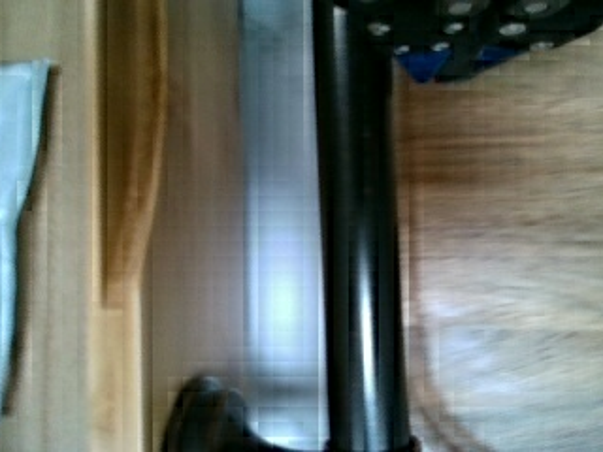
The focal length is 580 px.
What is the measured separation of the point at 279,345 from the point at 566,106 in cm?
14.1

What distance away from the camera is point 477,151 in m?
0.22

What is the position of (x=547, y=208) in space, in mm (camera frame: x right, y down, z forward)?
(91, -7, 213)

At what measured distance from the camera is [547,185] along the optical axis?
214 millimetres

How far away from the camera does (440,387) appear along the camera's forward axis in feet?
0.70

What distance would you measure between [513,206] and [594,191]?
2.9 cm

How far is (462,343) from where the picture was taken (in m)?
0.21

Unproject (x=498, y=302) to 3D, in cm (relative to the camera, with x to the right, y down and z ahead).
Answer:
(7.2, 2.8, 21.1)

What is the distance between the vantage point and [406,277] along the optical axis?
0.22 metres

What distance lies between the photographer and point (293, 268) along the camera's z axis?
0.744 ft

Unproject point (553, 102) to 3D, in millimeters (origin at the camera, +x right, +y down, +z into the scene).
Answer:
(95, -47, 217)

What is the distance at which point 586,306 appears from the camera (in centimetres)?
20.7

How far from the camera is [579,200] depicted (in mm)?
212

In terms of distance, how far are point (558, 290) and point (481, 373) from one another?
4.1 centimetres

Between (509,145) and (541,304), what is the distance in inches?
2.36

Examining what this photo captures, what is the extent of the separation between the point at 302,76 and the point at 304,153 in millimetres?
31

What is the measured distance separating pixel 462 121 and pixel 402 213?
0.04 metres

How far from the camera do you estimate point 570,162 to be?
0.701 ft
